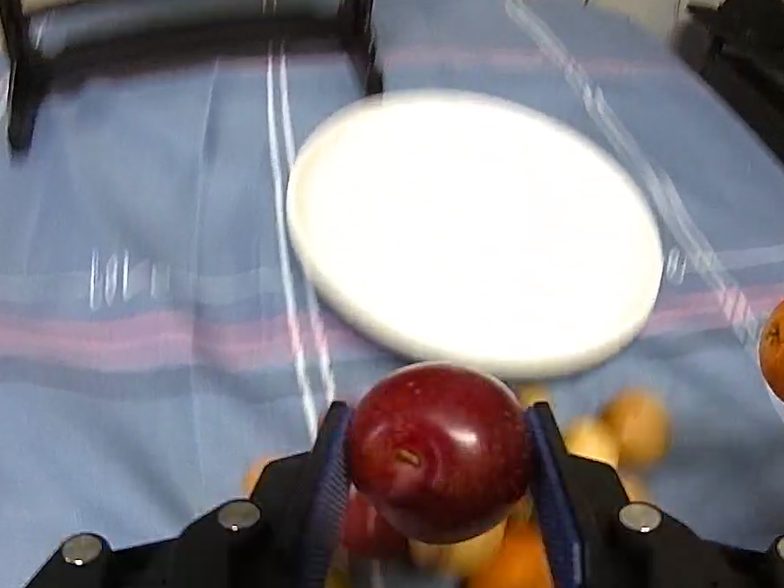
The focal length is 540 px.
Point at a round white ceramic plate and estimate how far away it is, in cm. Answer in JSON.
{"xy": [463, 230], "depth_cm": 37.3}
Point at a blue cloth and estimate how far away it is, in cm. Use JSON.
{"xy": [74, 336], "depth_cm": 26.6}
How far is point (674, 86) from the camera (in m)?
0.580
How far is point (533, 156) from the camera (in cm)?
42.7
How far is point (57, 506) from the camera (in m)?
0.203
